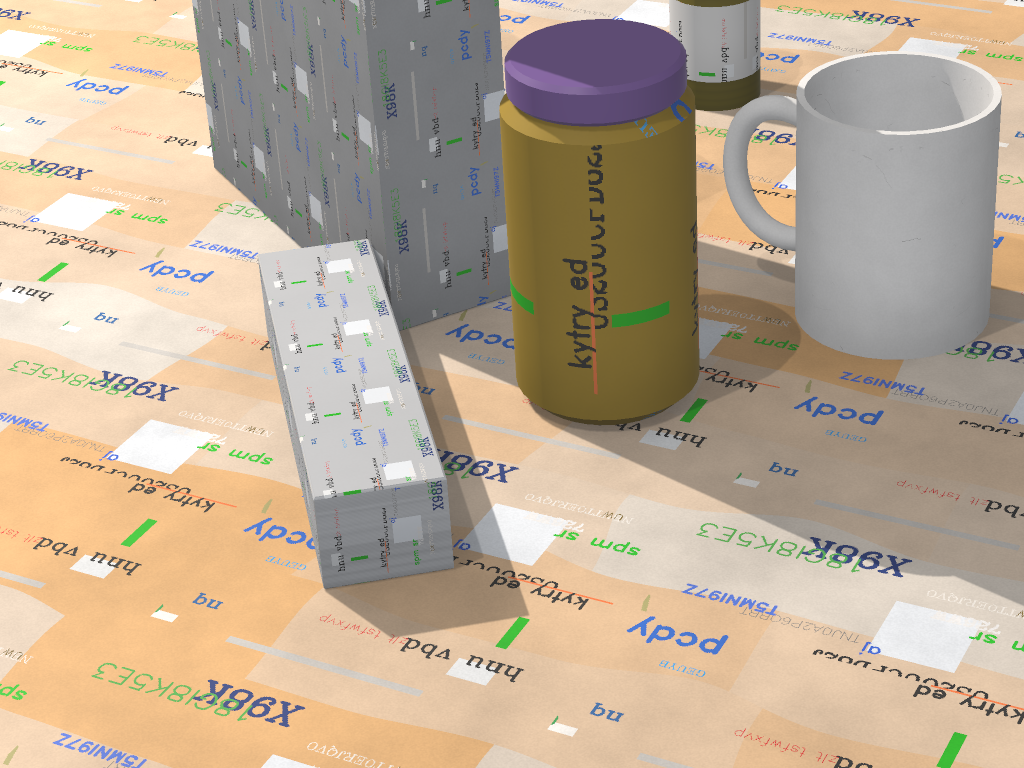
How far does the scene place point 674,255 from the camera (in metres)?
0.86

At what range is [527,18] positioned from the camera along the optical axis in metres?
1.24

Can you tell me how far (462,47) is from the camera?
0.92m

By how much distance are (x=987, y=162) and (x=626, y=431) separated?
172 millimetres

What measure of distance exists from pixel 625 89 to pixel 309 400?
0.521 ft

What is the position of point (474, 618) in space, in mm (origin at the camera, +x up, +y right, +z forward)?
(-79, -13, 794)

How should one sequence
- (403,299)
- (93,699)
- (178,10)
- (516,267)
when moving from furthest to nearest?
(178,10)
(403,299)
(516,267)
(93,699)

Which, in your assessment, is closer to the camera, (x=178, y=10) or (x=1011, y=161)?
(x=1011, y=161)

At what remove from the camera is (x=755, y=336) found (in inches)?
37.20

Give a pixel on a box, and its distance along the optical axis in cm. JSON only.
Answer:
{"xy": [354, 417], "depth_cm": 83.6}

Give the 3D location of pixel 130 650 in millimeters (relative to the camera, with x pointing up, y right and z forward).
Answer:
(-89, -128, 789)

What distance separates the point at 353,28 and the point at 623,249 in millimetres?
145

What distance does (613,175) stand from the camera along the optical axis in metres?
0.83

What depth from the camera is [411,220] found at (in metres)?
0.94

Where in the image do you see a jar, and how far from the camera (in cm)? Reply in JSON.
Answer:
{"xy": [601, 219], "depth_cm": 84.2}

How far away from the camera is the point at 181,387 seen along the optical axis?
935mm

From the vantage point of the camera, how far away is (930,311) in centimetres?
91.3

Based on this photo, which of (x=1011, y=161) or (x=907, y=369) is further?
(x=1011, y=161)

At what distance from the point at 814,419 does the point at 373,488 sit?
0.19 m
